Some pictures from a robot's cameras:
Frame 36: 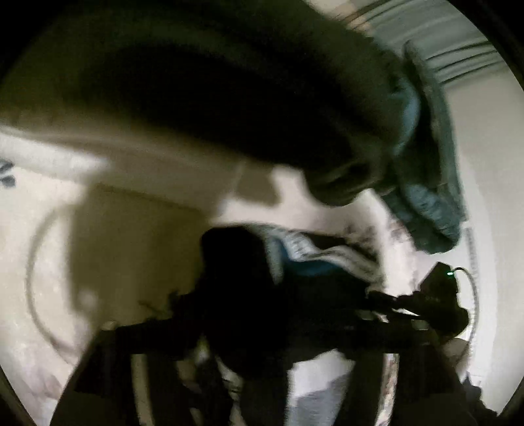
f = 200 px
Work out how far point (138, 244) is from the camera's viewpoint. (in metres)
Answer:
Point (138, 244) sits about 0.112 meters away.
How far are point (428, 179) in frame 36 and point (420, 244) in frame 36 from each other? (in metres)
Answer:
It's about 0.466 meters.
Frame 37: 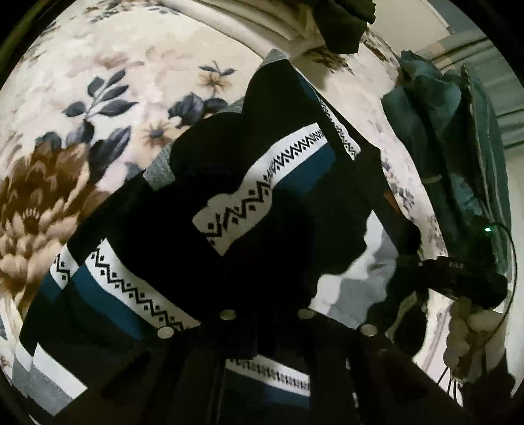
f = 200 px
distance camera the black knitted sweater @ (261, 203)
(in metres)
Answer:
Roughly 0.145 meters from the viewpoint.
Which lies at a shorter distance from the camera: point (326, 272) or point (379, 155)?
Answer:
It looks like point (326, 272) is nearer.
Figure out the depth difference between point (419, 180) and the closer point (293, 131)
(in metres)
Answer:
Close to 0.226 meters.
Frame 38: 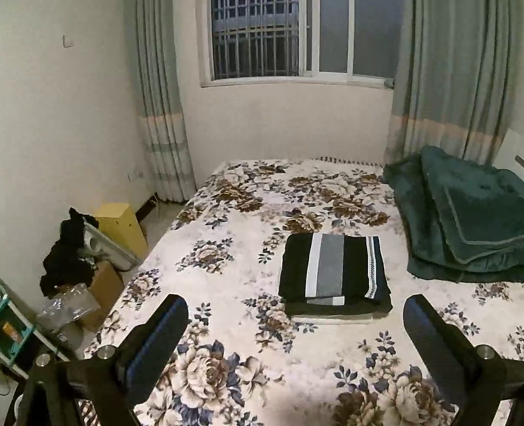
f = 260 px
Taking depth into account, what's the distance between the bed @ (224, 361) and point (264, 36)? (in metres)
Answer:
Estimated: 1.990 meters.
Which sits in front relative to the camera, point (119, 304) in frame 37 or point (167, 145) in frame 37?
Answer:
That's point (119, 304) in frame 37.
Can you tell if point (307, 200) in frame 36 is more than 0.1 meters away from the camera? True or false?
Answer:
true
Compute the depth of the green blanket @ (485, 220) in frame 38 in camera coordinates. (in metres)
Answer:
Around 0.659 meters.
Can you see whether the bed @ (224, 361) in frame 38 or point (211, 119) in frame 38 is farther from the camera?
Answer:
Point (211, 119) in frame 38 is deeper.
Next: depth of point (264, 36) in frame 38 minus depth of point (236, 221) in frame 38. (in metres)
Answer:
Roughly 0.498 meters.
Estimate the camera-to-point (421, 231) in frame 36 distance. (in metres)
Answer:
About 0.560 meters.
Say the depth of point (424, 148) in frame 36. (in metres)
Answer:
Roughly 0.274 meters.
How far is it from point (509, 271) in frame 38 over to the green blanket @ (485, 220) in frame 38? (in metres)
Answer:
Estimated: 0.288 meters.
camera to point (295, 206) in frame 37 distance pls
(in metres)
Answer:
Around 0.159 meters.
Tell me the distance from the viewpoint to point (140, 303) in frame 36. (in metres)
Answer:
The depth is 0.102 meters.
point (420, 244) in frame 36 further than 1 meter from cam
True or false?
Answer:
false
